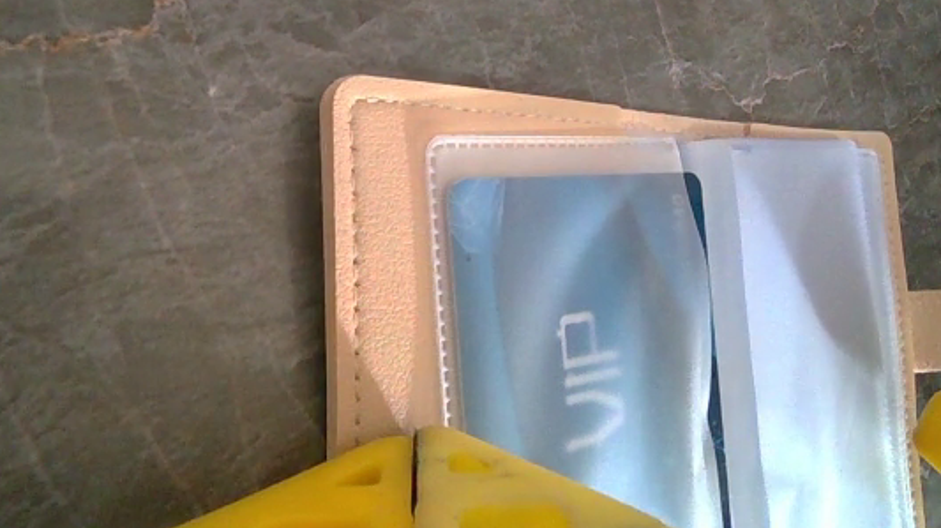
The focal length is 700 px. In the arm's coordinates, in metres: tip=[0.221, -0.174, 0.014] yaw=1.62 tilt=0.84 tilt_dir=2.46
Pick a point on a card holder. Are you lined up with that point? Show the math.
Card holder: at (373, 315)
Where the gripper would land if lowered straight down: (401, 459)
Offset right in the picture ≈ -0.008 m
Offset up in the picture ≈ 0.020 m
Picture right, in the arm's axes = (cos(yaw), sin(yaw)) = (cos(1.62), sin(1.62)) = (-0.049, 0.999)
Picture up, in the arm's axes = (-sin(yaw), cos(yaw)) = (-0.999, -0.049)
Move = offset right × picture right + offset up × picture up = -0.008 × (-0.049, 0.999) + 0.020 × (-0.999, -0.049) = (-0.020, -0.009) m
Target = tip + move = (0.221, -0.174) + (-0.020, -0.009) = (0.201, -0.183) m
Length of the move = √((-0.020)² + (-0.009)²) = 0.022 m
Lined up (within 0.02 m)? 0.022 ≥ 0.02, so no
